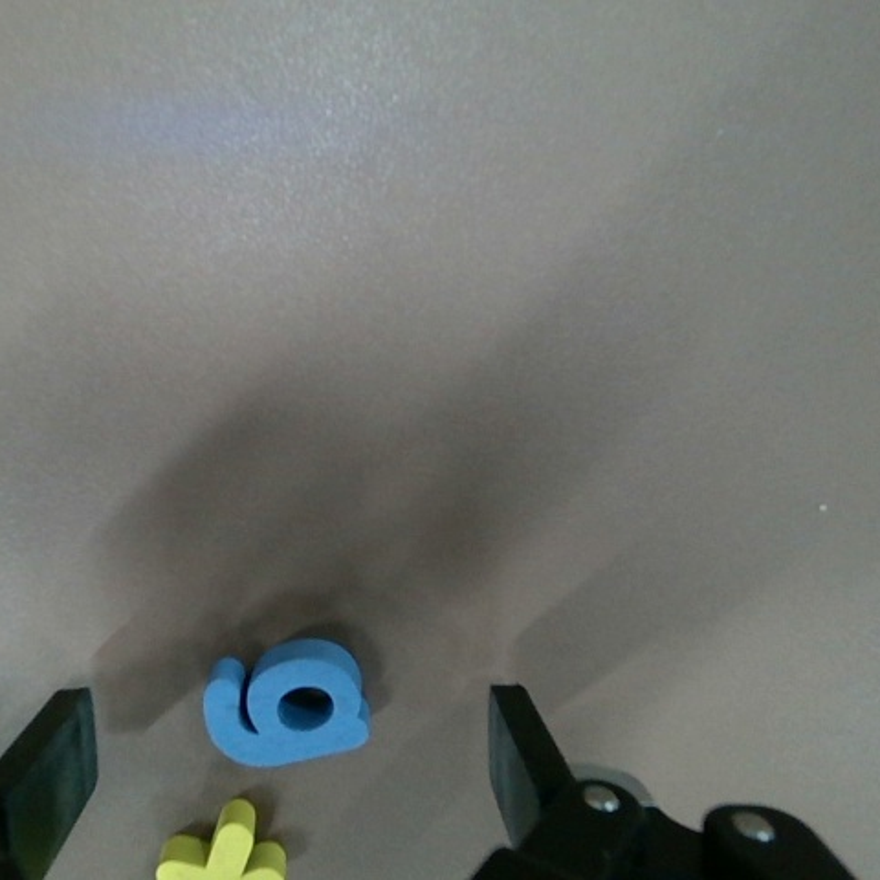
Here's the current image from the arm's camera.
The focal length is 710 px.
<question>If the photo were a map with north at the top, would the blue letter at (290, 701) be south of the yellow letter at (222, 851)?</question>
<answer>no</answer>
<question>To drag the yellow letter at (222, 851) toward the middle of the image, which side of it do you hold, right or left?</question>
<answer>right</answer>
